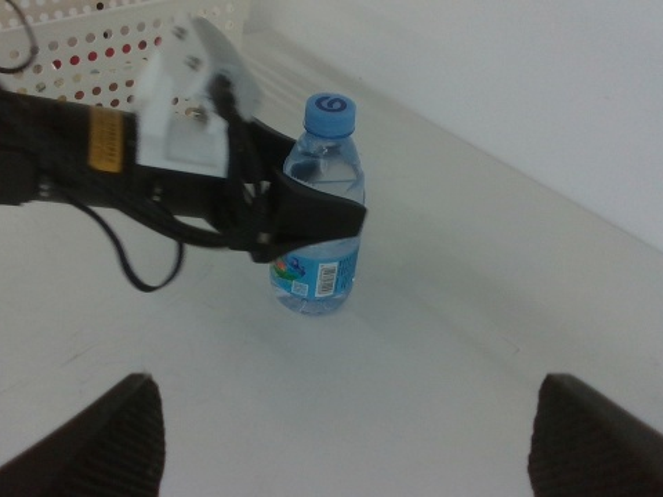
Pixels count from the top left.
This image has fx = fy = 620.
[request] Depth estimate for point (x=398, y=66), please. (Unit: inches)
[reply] Estimated at 29.3 inches.
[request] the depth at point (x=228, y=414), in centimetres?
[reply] Estimated at 40.6 centimetres.
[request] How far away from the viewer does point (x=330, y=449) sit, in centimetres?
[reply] Approximately 39.7 centimetres.
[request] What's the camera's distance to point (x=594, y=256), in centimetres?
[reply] 58.1 centimetres from the camera.
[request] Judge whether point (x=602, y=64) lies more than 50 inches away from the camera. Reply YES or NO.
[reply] NO
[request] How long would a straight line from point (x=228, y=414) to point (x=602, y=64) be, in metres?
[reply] Best guess: 0.442 metres.
